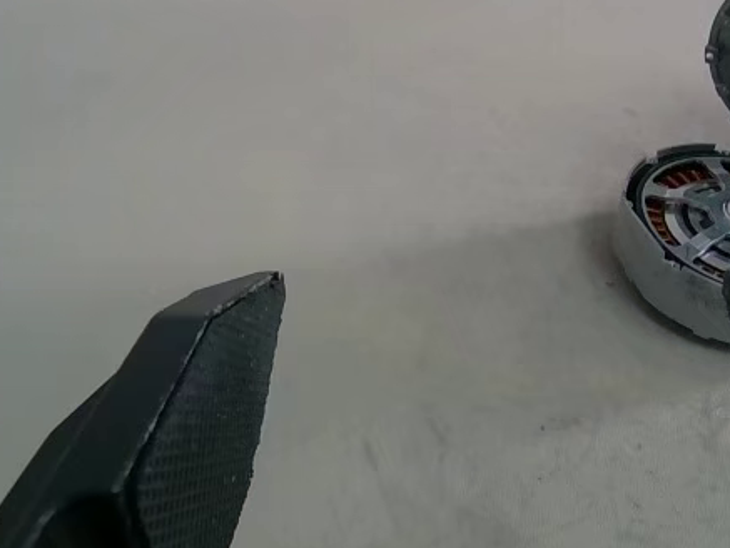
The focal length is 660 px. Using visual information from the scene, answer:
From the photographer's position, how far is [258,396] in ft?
0.314

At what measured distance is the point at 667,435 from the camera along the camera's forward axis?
0.193m

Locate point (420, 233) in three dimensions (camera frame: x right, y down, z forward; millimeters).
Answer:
(23, -16, 263)

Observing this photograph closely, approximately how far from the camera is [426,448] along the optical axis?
196 mm

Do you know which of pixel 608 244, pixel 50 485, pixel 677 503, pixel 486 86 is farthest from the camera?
pixel 486 86

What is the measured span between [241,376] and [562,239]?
0.197 meters

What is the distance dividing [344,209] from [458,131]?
80 millimetres

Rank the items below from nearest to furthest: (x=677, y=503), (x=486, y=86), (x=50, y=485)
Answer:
1. (x=50, y=485)
2. (x=677, y=503)
3. (x=486, y=86)

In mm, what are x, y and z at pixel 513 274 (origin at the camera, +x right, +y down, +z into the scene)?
(56, 0, 245)

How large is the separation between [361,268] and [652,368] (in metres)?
0.109

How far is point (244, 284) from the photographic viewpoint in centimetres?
9.4

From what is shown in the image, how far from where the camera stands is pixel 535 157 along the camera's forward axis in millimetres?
298

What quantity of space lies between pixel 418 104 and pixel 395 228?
0.100m

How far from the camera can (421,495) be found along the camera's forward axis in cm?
18.5

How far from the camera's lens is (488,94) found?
342mm

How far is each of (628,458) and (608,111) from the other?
0.202m

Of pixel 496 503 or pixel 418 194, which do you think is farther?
pixel 418 194

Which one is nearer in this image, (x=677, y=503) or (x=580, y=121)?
(x=677, y=503)

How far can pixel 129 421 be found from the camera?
6.5 cm

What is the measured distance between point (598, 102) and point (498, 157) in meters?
0.079

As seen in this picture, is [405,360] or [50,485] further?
[405,360]

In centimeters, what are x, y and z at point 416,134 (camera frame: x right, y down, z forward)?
(2.6, -6.8, 31.5)

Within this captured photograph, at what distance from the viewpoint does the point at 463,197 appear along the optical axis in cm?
27.8
